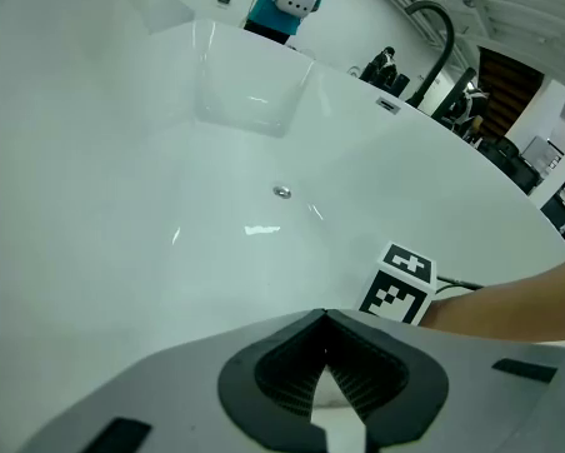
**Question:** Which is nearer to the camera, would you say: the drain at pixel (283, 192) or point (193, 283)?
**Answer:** point (193, 283)

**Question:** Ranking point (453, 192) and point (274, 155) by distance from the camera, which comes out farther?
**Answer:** point (274, 155)

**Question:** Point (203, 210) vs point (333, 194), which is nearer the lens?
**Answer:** point (203, 210)

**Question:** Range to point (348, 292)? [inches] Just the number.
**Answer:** 18.5

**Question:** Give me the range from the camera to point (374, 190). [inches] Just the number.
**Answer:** 18.6

